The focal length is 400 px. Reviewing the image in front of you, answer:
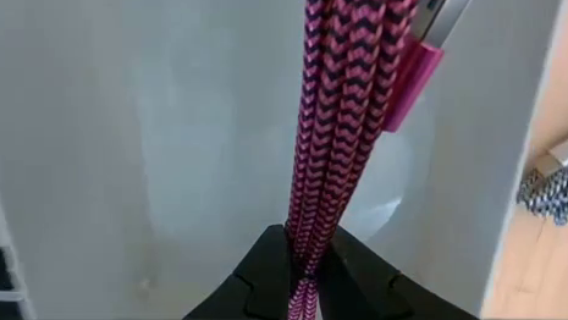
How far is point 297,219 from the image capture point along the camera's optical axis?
0.09 metres

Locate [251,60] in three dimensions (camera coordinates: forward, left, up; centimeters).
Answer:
(15.7, 1.3, 3.9)

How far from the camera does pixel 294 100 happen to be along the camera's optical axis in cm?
16.2

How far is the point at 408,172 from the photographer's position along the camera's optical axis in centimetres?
17.6

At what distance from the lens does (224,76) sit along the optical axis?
159 millimetres

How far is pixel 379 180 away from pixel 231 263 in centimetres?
8.0

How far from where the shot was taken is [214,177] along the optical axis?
174 mm

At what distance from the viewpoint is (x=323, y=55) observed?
6.6 cm

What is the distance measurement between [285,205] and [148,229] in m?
0.07

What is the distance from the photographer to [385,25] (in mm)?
61

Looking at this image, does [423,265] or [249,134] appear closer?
[249,134]

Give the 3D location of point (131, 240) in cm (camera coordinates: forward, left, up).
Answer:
(17.6, 7.0, -3.7)

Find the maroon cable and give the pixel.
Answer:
[338, 84]

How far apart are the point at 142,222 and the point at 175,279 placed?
3.3 centimetres

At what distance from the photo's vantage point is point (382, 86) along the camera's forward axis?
6.6 centimetres

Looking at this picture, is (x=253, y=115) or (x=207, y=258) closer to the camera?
(x=253, y=115)

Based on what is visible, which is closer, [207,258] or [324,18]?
[324,18]

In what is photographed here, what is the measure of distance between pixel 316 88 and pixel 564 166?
13.7 cm
